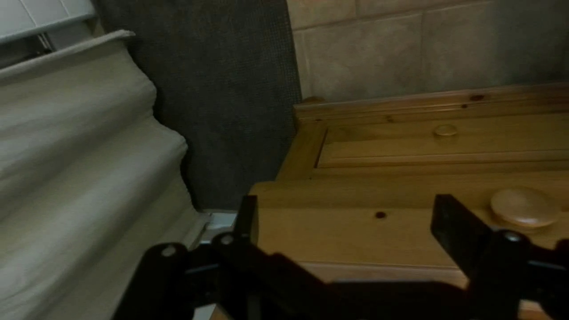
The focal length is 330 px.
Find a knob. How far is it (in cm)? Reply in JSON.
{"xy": [444, 130], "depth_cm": 69.0}
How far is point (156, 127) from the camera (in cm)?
100.4
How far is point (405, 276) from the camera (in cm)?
25.3
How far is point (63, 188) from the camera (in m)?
0.726
